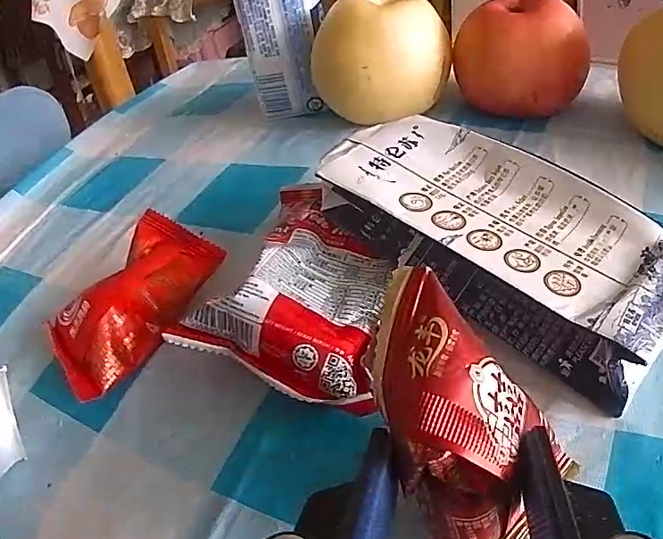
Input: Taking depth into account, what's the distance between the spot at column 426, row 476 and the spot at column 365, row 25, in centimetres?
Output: Approximately 23.6 centimetres.
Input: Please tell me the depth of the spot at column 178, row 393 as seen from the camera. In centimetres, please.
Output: Somewhere near 19.2 centimetres.
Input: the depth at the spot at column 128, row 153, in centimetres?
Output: Around 36.9 centimetres.
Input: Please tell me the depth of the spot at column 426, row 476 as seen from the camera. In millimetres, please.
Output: Maybe 108 millimetres.
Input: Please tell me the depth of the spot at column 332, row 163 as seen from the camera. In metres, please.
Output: I'd say 0.203 metres.
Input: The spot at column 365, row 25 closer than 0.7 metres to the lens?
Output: Yes.
